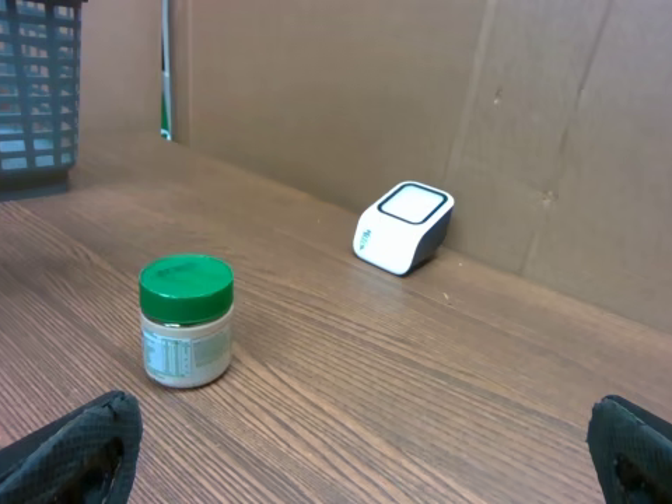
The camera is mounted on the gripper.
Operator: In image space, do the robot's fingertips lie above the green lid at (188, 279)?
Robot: no
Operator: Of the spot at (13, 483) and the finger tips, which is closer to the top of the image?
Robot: the finger tips
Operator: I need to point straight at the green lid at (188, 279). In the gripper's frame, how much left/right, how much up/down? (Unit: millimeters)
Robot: left 138 millimeters / down 85 millimeters
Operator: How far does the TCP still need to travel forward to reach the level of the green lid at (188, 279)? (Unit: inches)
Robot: about 8.6 inches
